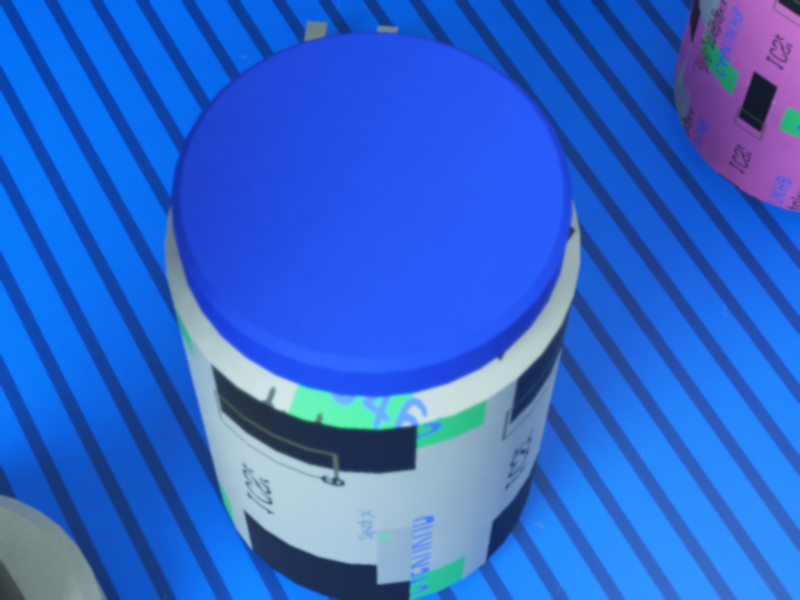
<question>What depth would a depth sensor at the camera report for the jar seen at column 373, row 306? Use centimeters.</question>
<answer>29.6 centimeters</answer>
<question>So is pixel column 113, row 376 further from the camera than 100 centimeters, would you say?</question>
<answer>no</answer>
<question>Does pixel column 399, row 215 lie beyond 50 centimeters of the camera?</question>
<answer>no</answer>
